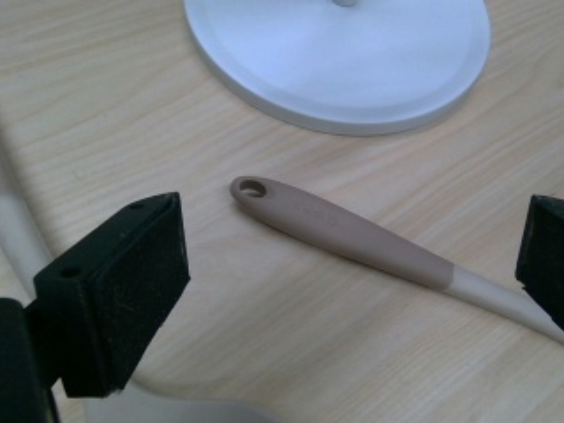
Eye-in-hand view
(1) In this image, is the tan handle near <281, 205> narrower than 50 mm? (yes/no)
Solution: Yes
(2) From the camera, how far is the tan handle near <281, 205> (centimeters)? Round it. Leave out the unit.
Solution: 19
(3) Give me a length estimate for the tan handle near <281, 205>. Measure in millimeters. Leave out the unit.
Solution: 118
